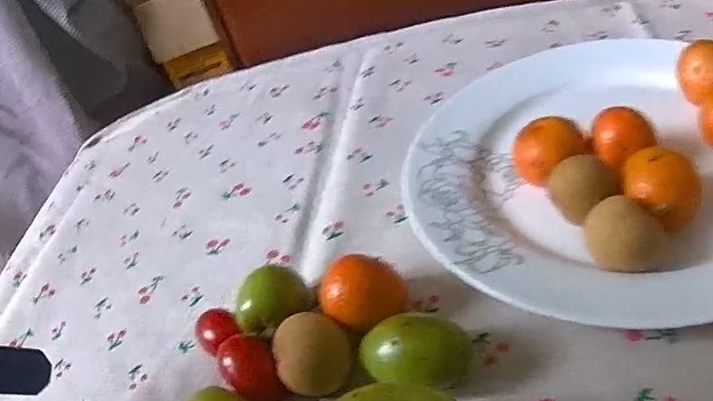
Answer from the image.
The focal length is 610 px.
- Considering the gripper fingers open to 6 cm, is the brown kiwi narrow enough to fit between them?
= Yep
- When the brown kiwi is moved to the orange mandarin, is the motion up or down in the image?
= up
